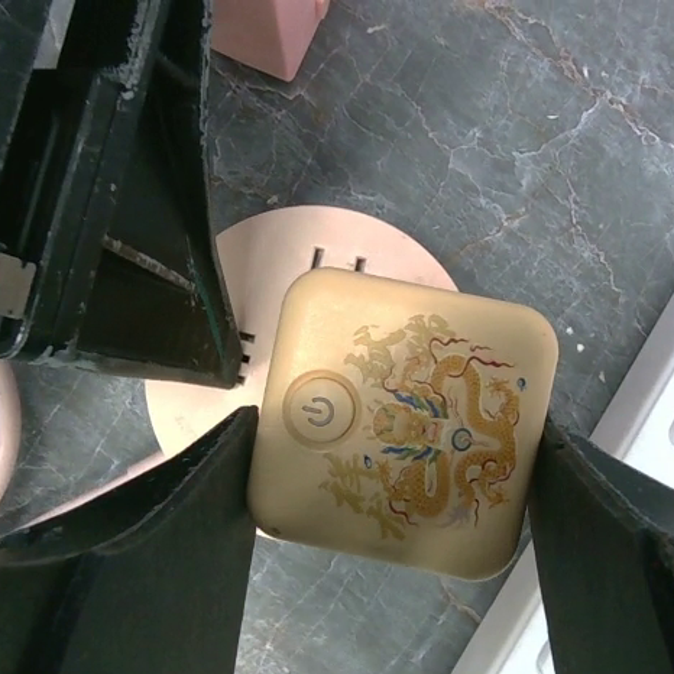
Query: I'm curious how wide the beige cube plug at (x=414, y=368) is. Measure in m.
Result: 0.053 meters
